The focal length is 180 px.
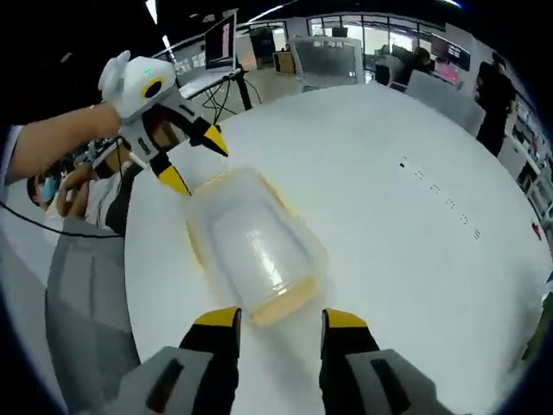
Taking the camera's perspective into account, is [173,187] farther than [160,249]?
No

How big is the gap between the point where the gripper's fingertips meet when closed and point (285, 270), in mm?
93

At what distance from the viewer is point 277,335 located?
0.584ft

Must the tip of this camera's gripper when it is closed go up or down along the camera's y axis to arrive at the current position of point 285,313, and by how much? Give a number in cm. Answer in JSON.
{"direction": "down", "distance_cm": 5.2}

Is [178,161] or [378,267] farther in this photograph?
[178,161]

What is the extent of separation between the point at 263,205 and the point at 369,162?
212mm

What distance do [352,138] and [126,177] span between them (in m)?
1.005

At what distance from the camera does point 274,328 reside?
18.3 cm

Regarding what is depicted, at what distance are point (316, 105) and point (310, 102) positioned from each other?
3.2cm

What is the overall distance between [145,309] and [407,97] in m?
1.044

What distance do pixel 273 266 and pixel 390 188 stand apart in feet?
0.733

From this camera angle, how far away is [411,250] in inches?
7.69

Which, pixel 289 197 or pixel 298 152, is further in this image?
pixel 298 152

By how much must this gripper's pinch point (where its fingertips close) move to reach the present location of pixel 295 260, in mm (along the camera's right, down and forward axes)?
(11, -5, 98)

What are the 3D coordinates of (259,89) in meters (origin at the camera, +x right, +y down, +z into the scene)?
(-0.320, -2.397, 2.690)

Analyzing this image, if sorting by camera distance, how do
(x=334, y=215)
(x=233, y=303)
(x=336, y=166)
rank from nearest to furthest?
(x=233, y=303)
(x=334, y=215)
(x=336, y=166)

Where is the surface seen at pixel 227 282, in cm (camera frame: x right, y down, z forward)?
(-6.6, 8.2, 22.6)

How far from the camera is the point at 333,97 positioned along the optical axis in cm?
50.1

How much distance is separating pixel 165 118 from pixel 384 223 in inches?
13.25

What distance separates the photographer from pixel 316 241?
23.4 cm

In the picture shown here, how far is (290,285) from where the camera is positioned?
0.208 meters

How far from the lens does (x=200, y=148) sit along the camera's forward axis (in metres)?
0.447

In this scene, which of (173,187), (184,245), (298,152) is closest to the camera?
(173,187)

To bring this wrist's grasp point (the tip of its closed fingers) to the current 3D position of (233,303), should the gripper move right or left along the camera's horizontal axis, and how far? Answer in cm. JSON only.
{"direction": "left", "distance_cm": 6.6}

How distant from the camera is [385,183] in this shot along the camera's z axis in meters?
0.262

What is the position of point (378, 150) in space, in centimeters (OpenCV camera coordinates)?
(20.7, -14.2, 30.9)

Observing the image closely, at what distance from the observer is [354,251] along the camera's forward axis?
21.5cm
